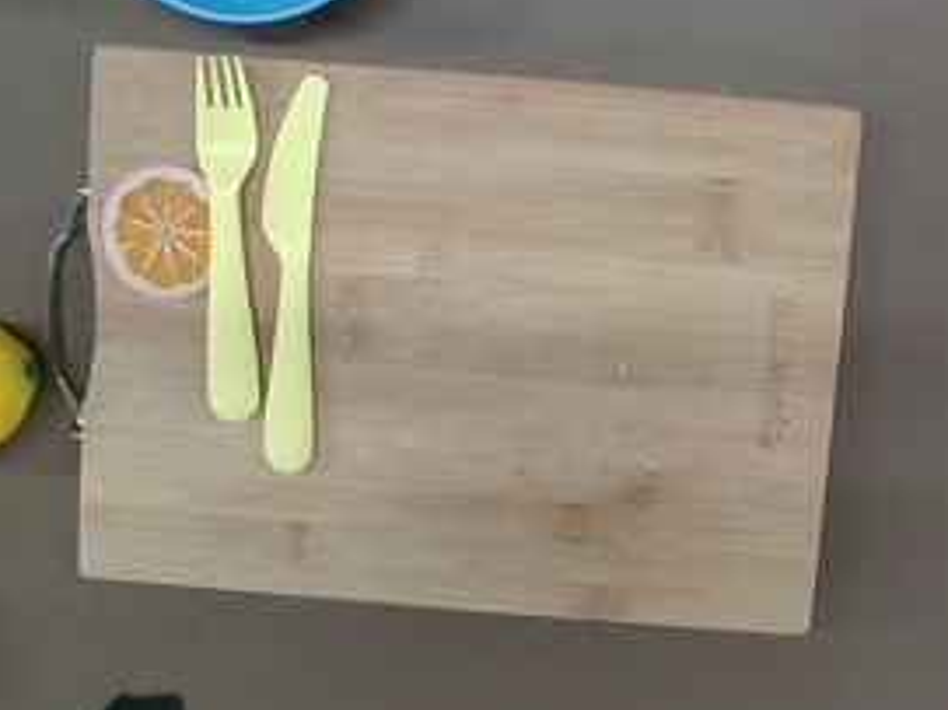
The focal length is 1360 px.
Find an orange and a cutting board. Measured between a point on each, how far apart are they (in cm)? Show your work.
Orange: pixel (155, 246), depth ≈ 58.4 cm
Cutting board: pixel (575, 281), depth ≈ 58.9 cm
Offset across the image ≈ 18.2 cm
Depth offset = 58.9 - 58.4 = 0.5 cm
Distance = sqrt(offset across the image^2 + depth offset^2) = sqrt(18.2^2 + 0.5^2) = 18.2 cm
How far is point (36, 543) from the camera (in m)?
0.616
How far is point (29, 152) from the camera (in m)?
0.594
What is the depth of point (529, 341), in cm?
59.2
